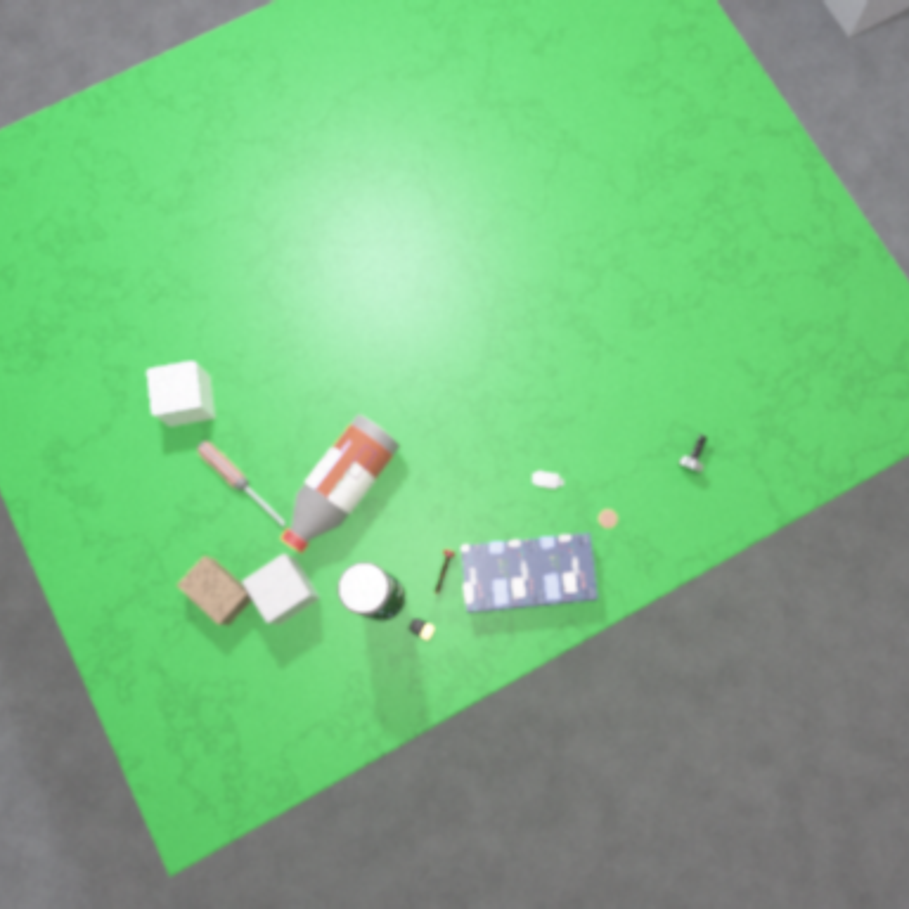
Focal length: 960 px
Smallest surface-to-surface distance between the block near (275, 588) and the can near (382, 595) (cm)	4.5
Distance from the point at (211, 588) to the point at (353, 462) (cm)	20.8
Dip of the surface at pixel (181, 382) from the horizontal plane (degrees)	0
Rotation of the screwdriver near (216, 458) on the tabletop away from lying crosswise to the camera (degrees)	43
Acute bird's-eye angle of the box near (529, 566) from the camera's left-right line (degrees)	5
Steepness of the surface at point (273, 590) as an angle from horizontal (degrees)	0
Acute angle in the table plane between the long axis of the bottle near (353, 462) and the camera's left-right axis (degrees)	54
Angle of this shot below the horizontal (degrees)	76
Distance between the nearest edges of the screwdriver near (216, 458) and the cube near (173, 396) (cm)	3.0
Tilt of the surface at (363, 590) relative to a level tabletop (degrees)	0
